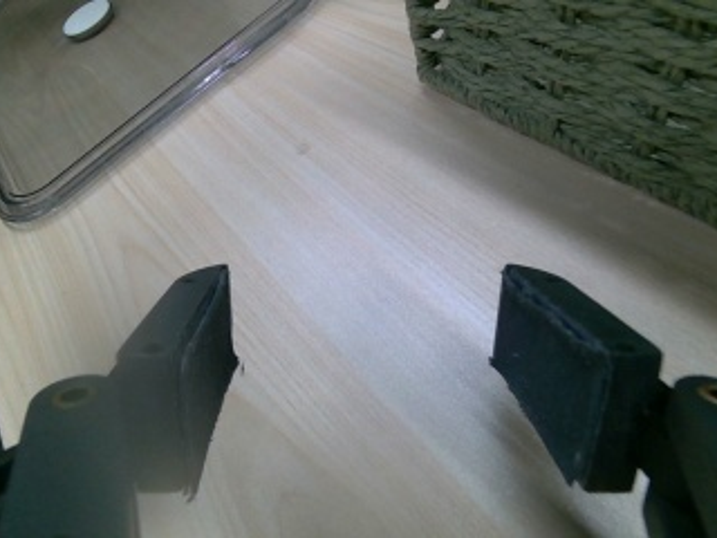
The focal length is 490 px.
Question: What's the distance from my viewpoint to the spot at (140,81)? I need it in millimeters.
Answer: 253

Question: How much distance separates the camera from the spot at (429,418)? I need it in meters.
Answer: 0.128

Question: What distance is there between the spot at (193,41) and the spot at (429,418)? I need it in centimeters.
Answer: 23.6

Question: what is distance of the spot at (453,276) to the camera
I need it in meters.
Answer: 0.147

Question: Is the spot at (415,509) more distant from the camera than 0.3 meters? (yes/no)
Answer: no

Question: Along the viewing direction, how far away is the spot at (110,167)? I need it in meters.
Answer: 0.224

